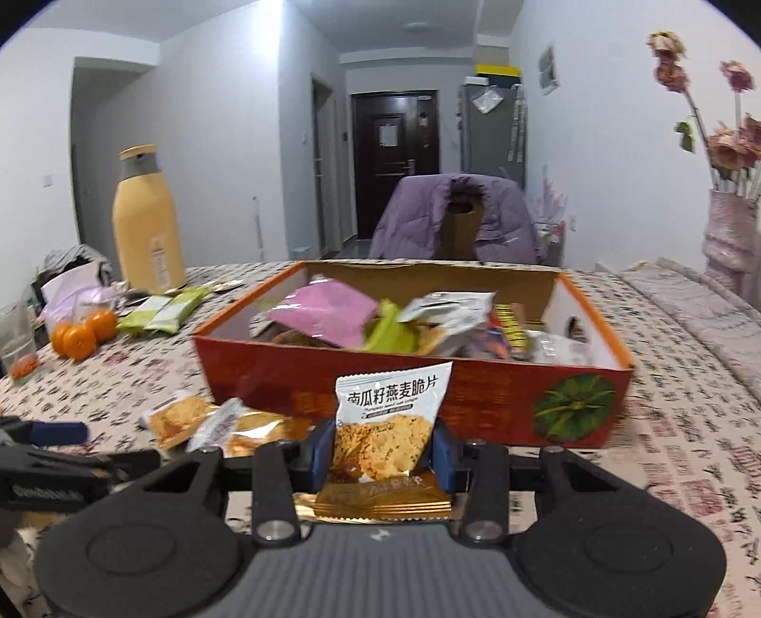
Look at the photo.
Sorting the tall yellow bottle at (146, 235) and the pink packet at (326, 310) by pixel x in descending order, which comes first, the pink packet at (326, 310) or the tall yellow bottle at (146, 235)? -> the pink packet
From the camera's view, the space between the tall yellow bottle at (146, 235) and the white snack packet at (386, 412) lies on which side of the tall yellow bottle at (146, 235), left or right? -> right
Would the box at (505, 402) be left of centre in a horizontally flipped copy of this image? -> yes
